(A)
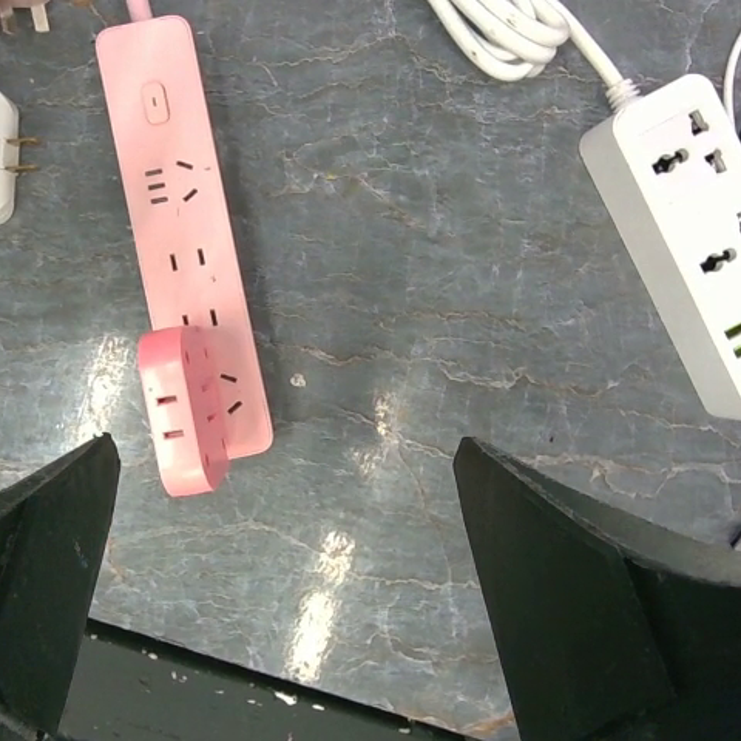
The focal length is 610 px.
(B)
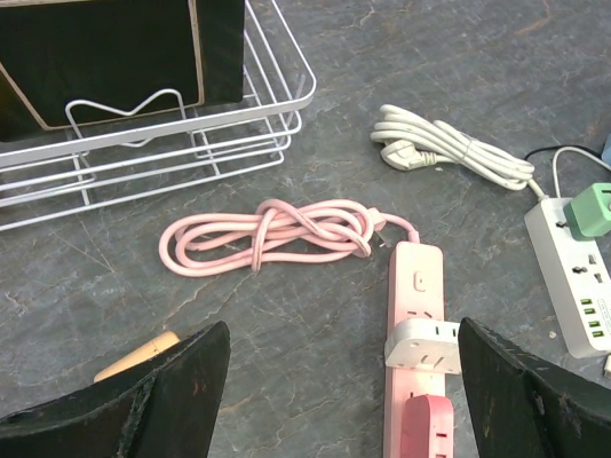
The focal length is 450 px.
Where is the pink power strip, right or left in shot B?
right
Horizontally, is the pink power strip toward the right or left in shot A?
left
